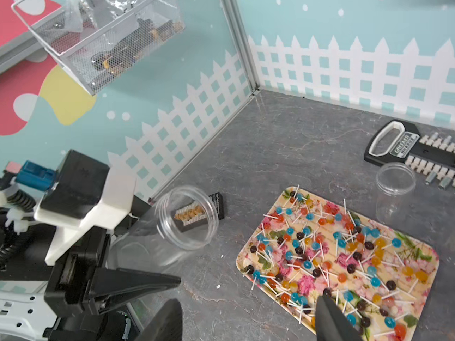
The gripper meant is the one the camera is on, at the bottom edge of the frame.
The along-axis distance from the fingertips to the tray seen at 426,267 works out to 22.6 cm.
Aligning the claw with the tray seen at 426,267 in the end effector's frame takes 29.1 cm to the right and 19.8 cm down.
